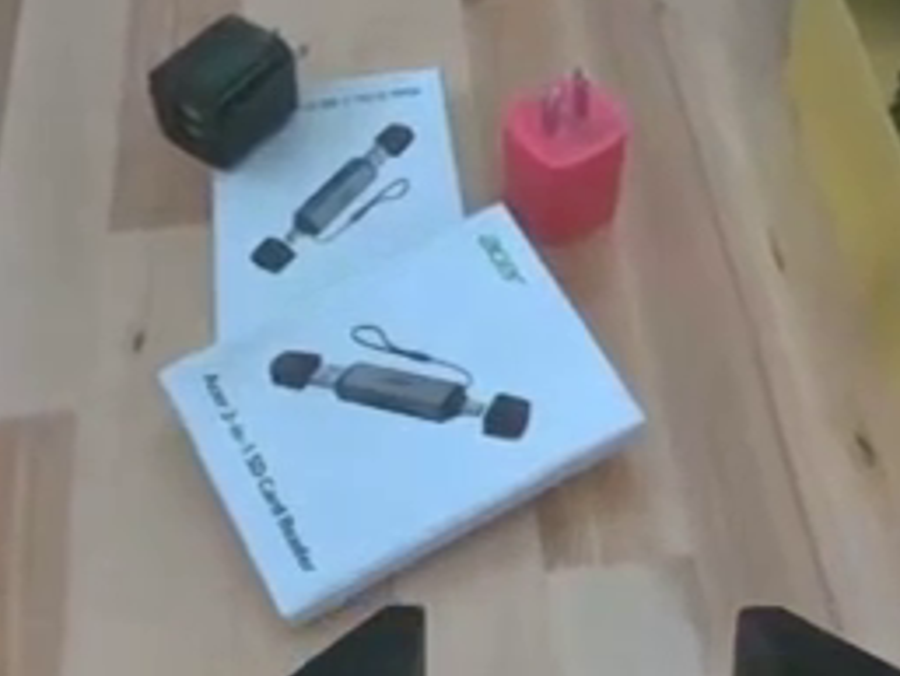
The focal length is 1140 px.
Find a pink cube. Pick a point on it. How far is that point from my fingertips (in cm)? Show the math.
Where the fingertips would meet: at (586, 646), depth ≈ 10.9 cm
Pink cube: at (565, 159), depth ≈ 35.9 cm
Ahead = object depth - fingertip depth = 35.9 - 10.9 = 25.0 cm
Right of the fingertips ≈ 1.8 cm
Down from the fingertips ≈ -11.1 cm
Straight-line distance = sqrt(ahead^2 + right^2 + down^2) = sqrt(25.0^2 + 1.8^2 + (-11.1)^2) = 27.4 cm
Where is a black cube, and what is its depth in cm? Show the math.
Pixel: (218, 82)
Edges: (169, 139), (283, 40)
Span in pixels = sqrt((283 - 169)^2 + (139 - 40)^2) = 151 px
True span ≈ 5.0 cm
Depth = focal length * true span / span in pixels = 1140 * 5.0 / 151 = 37.7 cm
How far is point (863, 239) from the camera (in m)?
0.363
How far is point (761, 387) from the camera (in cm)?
35.9
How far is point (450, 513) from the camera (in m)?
0.315
